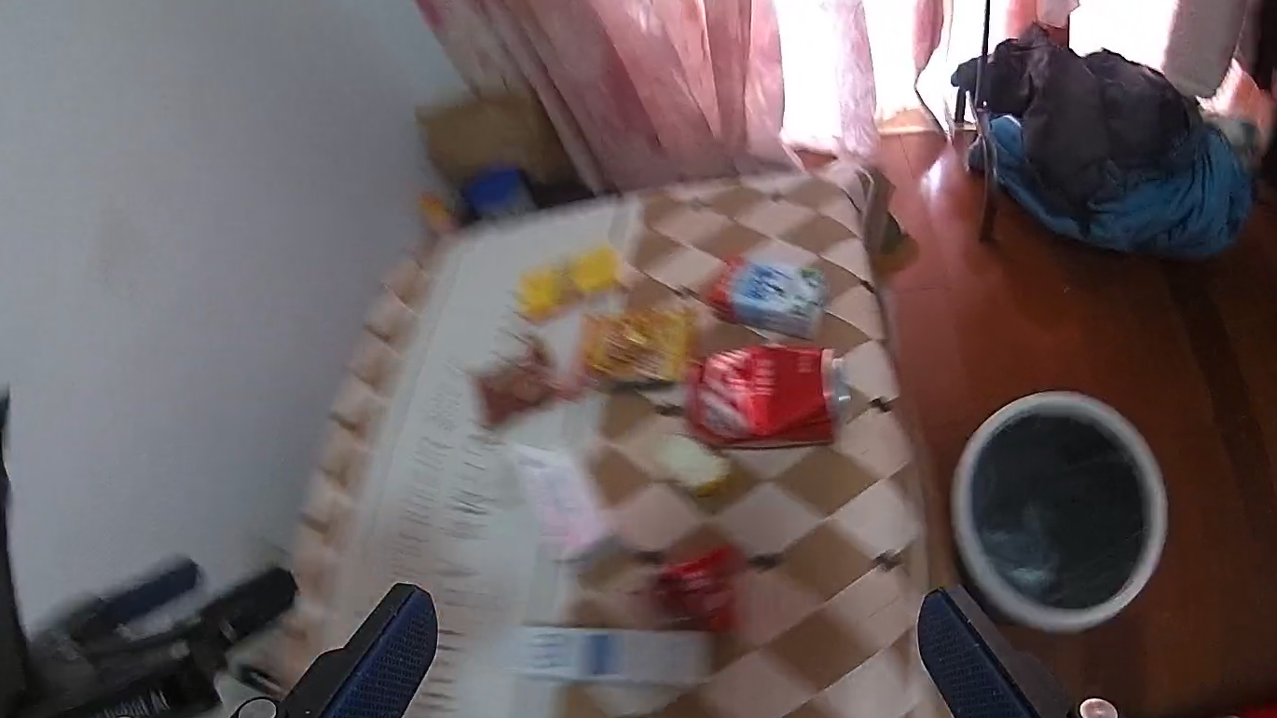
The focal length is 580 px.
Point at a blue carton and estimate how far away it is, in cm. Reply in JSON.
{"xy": [769, 297], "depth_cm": 45.0}
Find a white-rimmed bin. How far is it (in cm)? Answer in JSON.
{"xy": [1061, 511], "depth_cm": 63.2}
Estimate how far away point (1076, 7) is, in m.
0.655
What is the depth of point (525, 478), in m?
0.463
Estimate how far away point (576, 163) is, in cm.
122.6
